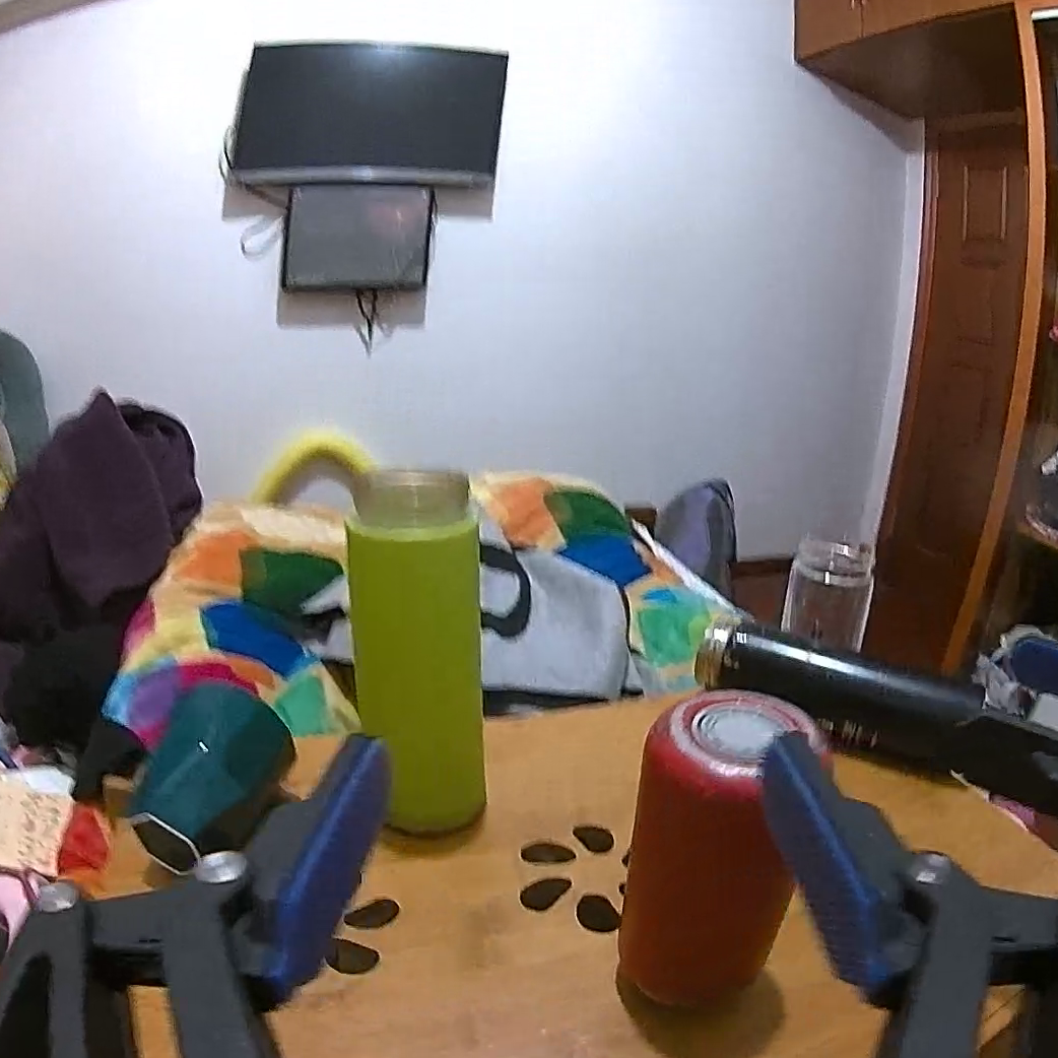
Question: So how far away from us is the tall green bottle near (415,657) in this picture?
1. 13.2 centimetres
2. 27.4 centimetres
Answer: 2

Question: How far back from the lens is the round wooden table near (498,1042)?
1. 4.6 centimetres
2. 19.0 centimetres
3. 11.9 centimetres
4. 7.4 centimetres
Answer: 2

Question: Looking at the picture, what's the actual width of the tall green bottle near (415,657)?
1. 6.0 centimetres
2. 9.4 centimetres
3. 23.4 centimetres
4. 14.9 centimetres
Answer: 1

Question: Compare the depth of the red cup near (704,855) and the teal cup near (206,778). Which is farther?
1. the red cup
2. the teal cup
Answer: 2

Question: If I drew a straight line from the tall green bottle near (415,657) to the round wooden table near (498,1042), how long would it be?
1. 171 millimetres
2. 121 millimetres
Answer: 1

